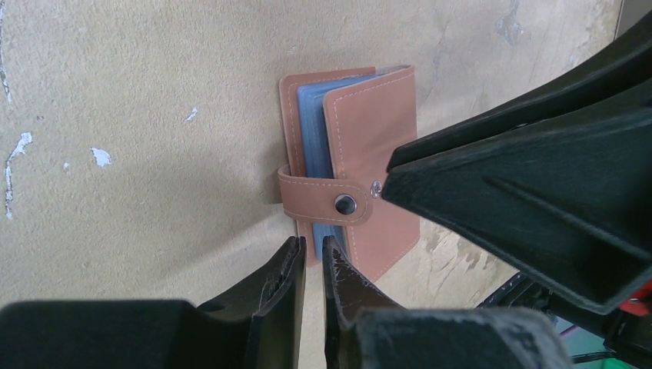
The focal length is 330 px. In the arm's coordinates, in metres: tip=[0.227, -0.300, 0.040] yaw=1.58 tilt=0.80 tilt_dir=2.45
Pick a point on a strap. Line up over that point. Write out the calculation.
Strap: at (308, 194)
Spot straight below the gripper: (282, 222)
Gap right in the picture ≈ 0.002 m
Gap up in the picture ≈ 0.021 m
Picture right, in the arm's axes = (cos(yaw), sin(yaw)) = (cos(1.58), sin(1.58)) = (-0.009, 1.000)
Picture up, in the arm's axes = (-sin(yaw), cos(yaw)) = (-1.000, -0.009)
Move = gap right * picture right + gap up * picture up = 0.002 * (-0.009, 1.000) + 0.021 * (-1.000, -0.009) = (-0.021, 0.002) m
Target = tip + move = (0.227, -0.300) + (-0.021, 0.002) = (0.206, -0.298) m
Length of the move = sqrt((-0.021)^2 + 0.002^2) = 0.021 m
Lined up before moving (within 0.02 m)? 0.021 >= 0.02, so no
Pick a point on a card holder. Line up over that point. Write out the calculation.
Card holder: at (370, 108)
Spot straight below the gripper: (282, 222)
Gap right in the picture ≈ 0.033 m
Gap up in the picture ≈ 0.059 m
Picture right, in the arm's axes = (cos(yaw), sin(yaw)) = (cos(1.58), sin(1.58)) = (-0.009, 1.000)
Picture up, in the arm's axes = (-sin(yaw), cos(yaw)) = (-1.000, -0.009)
Move = gap right * picture right + gap up * picture up = 0.033 * (-0.009, 1.000) + 0.059 * (-1.000, -0.009) = (-0.059, 0.032) m
Target = tip + move = (0.227, -0.300) + (-0.059, 0.032) = (0.168, -0.268) m
Length of the move = sqrt((-0.059)^2 + 0.032^2) = 0.067 m
Lined up before moving (within 0.02 m)? 0.067 >= 0.02, so no
